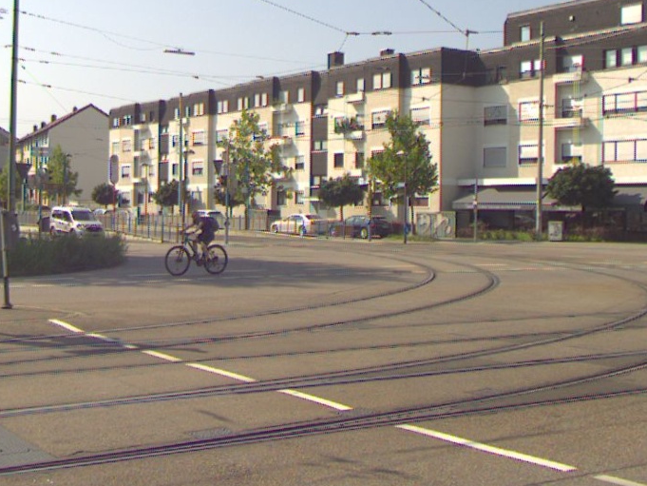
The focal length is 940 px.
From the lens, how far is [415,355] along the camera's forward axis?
34.0 ft

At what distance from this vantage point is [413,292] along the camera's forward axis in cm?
1735

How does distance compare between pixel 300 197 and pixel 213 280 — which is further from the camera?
pixel 300 197

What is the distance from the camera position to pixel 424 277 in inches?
838

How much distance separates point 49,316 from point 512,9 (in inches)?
2477

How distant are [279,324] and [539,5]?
60889 mm

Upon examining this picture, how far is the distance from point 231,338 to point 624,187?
50.6 meters

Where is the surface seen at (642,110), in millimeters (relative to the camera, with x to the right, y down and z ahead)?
(18375, -7620, 59798)

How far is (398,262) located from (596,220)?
32.5m

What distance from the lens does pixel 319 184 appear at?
231 ft

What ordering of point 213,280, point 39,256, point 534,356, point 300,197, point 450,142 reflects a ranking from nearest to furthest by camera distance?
point 534,356 → point 213,280 → point 39,256 → point 450,142 → point 300,197

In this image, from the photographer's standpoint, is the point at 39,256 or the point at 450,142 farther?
the point at 450,142

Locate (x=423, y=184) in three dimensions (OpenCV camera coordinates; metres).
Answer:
(6.64, -3.93, 68.11)

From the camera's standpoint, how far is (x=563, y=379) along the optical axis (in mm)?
9220

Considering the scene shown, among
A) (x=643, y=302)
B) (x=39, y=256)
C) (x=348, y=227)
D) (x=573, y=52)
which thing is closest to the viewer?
(x=643, y=302)

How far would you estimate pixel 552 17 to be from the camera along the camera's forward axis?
222 feet

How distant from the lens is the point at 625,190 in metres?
57.5

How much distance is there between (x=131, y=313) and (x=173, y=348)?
297 centimetres

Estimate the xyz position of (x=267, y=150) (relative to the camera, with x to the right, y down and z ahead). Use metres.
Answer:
(-4.44, -6.84, 72.47)

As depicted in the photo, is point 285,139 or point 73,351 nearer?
point 73,351

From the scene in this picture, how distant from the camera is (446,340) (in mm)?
11538

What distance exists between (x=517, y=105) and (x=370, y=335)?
56464mm

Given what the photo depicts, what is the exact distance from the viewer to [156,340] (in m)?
10.5
